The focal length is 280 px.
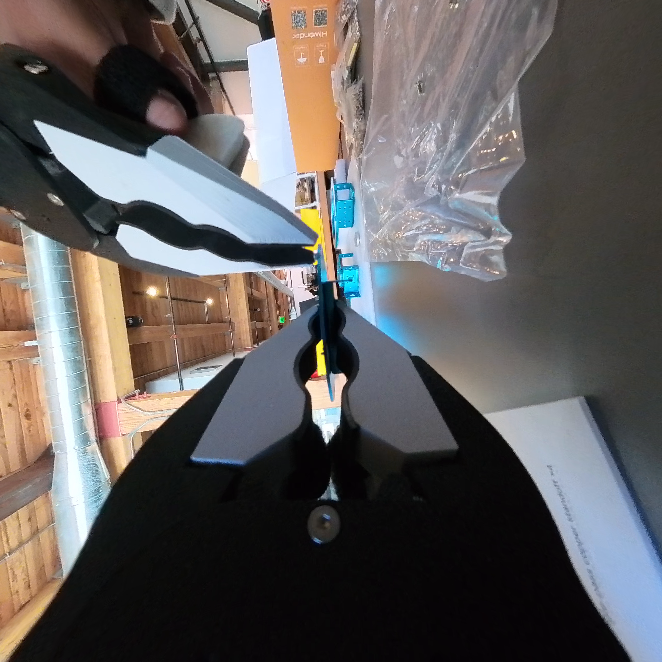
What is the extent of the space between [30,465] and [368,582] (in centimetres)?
356.7

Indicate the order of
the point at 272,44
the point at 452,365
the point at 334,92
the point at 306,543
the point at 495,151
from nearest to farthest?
the point at 306,543 < the point at 495,151 < the point at 452,365 < the point at 334,92 < the point at 272,44

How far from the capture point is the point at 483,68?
0.339ft

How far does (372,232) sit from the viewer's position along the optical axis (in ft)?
0.809

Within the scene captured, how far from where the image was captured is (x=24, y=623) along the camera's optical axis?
2085 mm

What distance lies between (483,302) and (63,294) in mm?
2981

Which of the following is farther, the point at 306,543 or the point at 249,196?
the point at 249,196

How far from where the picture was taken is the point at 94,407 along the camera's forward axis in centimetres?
253.3

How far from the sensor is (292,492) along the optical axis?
94mm

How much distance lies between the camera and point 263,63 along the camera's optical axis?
666mm

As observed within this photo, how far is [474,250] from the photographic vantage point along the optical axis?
0.119 m

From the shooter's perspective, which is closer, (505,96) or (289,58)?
(505,96)

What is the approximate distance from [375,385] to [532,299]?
61 mm

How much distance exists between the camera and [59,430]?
2.135 meters

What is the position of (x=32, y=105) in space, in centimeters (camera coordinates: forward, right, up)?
(9.0, -9.6, 7.3)

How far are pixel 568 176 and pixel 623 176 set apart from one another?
1.5cm

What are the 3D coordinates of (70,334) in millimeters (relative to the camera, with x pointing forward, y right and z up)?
(2185, -2046, -31)

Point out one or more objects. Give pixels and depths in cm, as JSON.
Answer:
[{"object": "grey worktop", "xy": [591, 251], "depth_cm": 7.1}]
